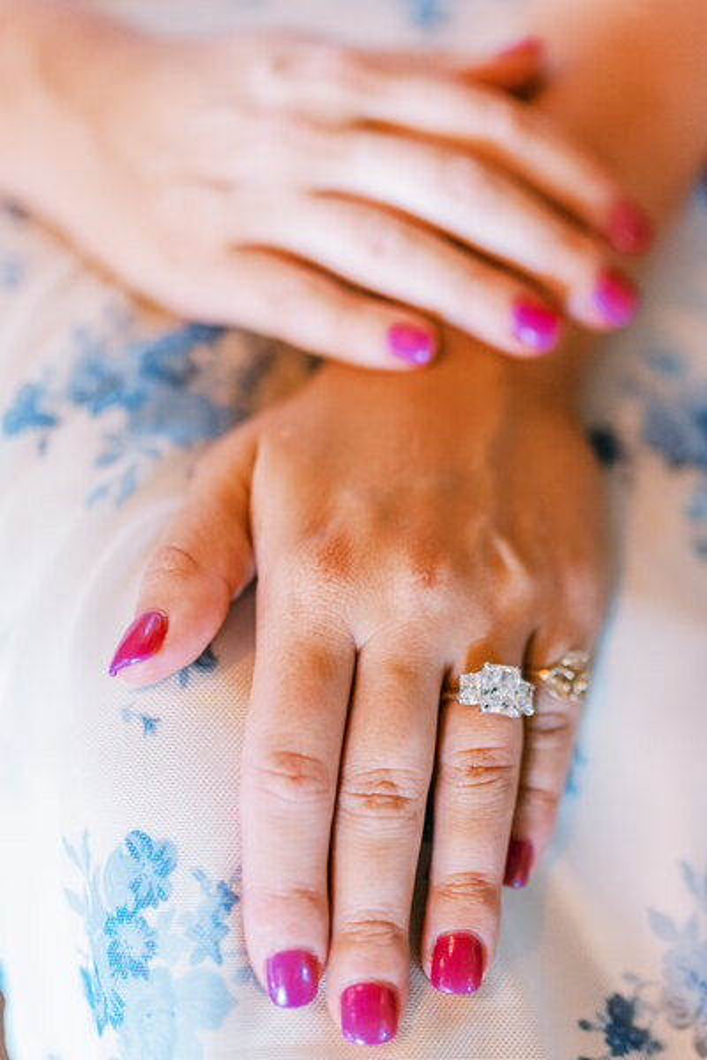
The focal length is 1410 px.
Input: What's the range from the camera to the diamond engagement ring at <495, 691>?
1: 17.4 centimeters
2: 10.0 centimeters
3: 30.4 centimeters
Output: 3
